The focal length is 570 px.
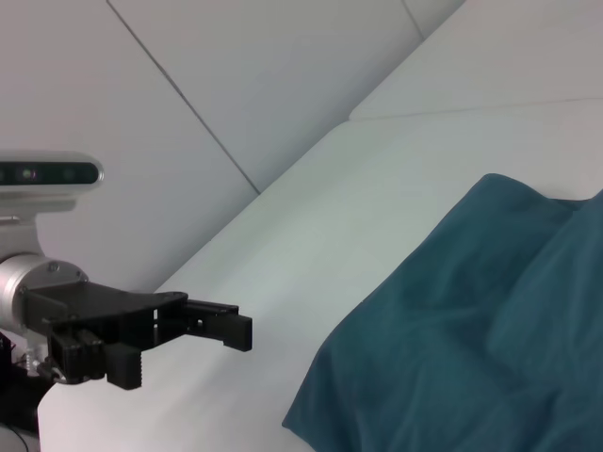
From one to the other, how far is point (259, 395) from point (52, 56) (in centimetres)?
52.8

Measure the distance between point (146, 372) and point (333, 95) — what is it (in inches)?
20.62

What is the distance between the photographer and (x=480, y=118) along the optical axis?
1.988ft

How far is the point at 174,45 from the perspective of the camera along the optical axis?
31.74 inches

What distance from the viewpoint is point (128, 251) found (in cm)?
81.6

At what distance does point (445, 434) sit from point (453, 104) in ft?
1.538

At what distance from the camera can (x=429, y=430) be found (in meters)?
0.303

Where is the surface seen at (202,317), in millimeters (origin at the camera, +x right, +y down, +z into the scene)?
(-69, 59, 377)

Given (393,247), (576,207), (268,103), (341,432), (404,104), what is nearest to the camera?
(341,432)

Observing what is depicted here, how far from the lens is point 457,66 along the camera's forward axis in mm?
770

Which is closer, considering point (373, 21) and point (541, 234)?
point (541, 234)

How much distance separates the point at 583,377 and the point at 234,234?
573mm

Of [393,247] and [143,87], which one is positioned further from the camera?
[143,87]

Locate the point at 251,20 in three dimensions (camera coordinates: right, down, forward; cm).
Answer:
(-8.3, -30.6, 84.4)

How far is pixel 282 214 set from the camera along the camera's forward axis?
0.740m

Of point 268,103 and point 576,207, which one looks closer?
point 576,207

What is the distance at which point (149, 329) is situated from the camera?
359 mm

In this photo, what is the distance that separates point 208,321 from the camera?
14.73 inches

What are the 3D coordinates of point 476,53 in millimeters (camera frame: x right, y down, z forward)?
(224, -232, 762)

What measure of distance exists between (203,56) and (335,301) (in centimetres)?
48.6

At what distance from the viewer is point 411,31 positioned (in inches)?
37.80

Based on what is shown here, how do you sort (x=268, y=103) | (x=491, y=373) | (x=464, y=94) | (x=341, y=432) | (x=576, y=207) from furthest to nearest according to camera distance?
(x=268, y=103)
(x=464, y=94)
(x=576, y=207)
(x=341, y=432)
(x=491, y=373)

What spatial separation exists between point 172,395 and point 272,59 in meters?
0.533
